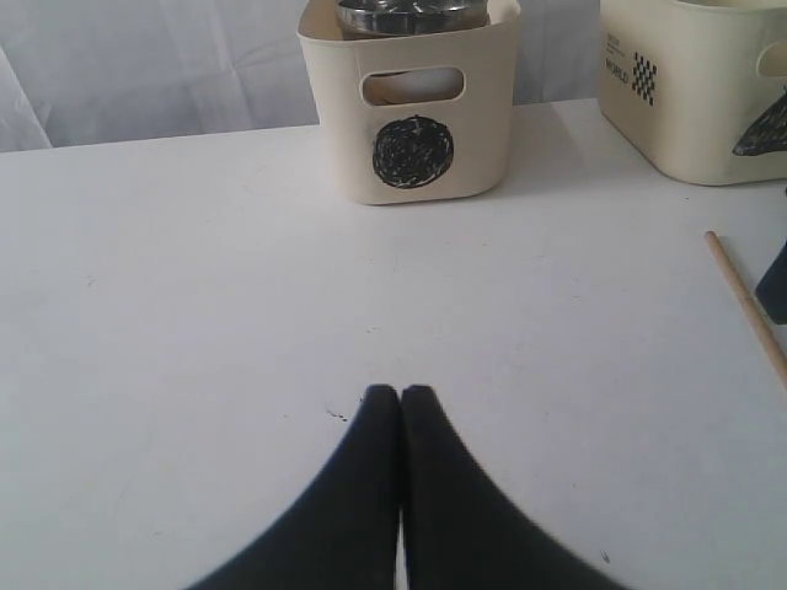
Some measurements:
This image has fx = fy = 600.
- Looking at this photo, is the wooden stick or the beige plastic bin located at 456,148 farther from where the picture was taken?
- The beige plastic bin.
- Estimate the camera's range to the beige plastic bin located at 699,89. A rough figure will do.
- Roughly 46 cm.
